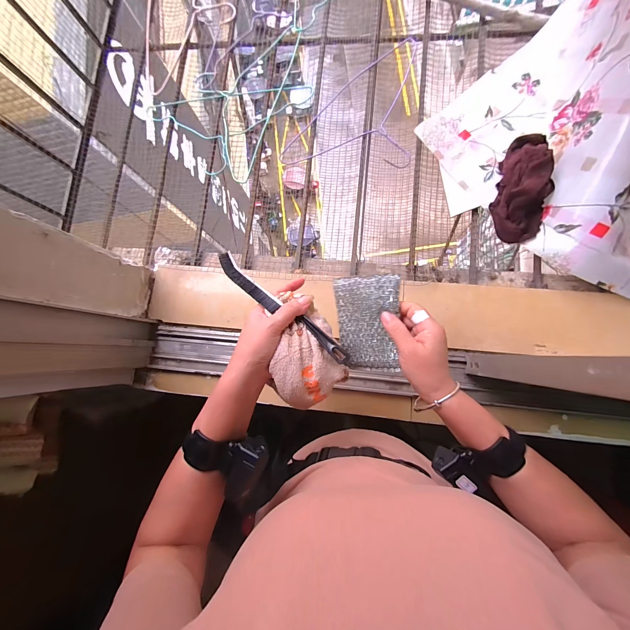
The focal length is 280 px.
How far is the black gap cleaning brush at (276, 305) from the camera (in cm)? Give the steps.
Edges: (218, 257), (348, 363)
True size parallel to the image plane ~ 21.2 cm
Size in pixels = sqrt((348 - 218)**2 + (363 - 257)**2) = 168 px
Depth = focal length * true size / size in pixels = 280 * 21.2 / 168 = 35.3 cm
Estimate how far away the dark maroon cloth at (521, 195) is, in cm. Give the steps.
Edges: (537, 134), (510, 244)
True size parallel to the image plane ~ 19.6 cm
Size in pixels = sqrt((537 - 510)**2 + (244 - 134)**2) = 113 px
Depth = focal length * true size / size in pixels = 280 * 19.6 / 113 = 48.6 cm
